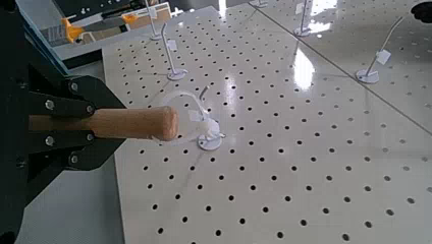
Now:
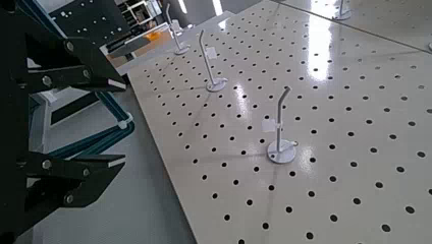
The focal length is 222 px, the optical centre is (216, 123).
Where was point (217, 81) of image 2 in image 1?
[178, 71]
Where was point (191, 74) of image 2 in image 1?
[158, 61]
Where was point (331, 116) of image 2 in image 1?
[260, 118]
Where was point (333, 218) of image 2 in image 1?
[231, 197]
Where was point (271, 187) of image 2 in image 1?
[192, 167]
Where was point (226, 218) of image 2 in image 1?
[149, 186]
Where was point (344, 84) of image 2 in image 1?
[280, 93]
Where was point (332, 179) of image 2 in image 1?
[241, 168]
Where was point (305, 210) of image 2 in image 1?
[212, 190]
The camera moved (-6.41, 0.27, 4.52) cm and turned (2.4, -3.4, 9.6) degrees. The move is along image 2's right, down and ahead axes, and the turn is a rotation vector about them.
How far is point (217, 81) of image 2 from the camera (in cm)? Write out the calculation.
Same point in image 1: (178, 71)
Lens distortion: small
Without the rotation = (178, 71) rotated by (-2.4, 3.4, -9.6) degrees = (184, 87)
Shift in x = 184 - 217 = -33 px
Pixels from centre = 184 - 216 = -32 px
Depth = (focal length × move right - pixels from centre × move ahead) / shift = (222 × (-6.41) - (-32) × 4.52) / (-33) = (-1423.02 - (-144.64)) / (-33) = -1278.38 / (-33) = 38.7 cm
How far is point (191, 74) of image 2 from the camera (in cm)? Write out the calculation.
Same point in image 1: (158, 61)
Lens distortion: small
Without the rotation = (158, 61) rotated by (-2.4, 3.4, -9.6) degrees = (164, 81)
Shift in x = 164 - 191 = -27 px
Pixels from centre = 164 - 216 = -52 px
Depth = (focal length × move right - pixels from centre × move ahead) / shift = (222 × (-6.41) - (-52) × 4.52) / (-27) = (-1423.02 - (-235.04)) / (-27) = -1187.98 / (-27) = 44.0 cm
